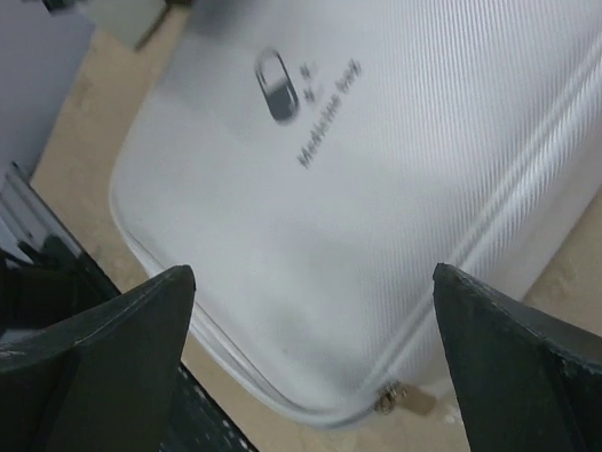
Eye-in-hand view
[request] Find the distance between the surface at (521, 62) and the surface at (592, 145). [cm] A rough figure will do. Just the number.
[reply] 4
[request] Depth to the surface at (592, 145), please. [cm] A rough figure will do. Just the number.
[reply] 16
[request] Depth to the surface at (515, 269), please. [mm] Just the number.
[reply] 183
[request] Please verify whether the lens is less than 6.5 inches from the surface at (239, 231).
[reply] No.
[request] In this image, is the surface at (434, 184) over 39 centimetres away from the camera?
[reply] No.
